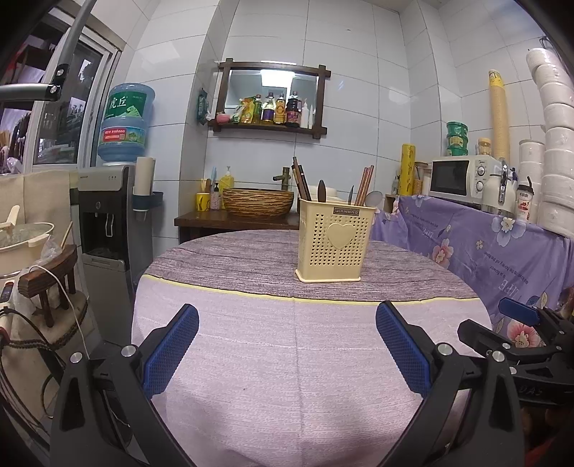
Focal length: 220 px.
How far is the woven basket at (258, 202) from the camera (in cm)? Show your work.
Physical size ~ 13.8 cm
Edge pixels: (256, 218), (258, 189)
Apparent size = sqrt((258 - 256)**2 + (218 - 189)**2) = 29 px
Distance from the camera = focal length * physical size / apparent size = 220 * 13.8 / 29 = 104.7 cm
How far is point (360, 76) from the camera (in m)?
1.24
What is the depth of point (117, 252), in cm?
77.1
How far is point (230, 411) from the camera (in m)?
0.14
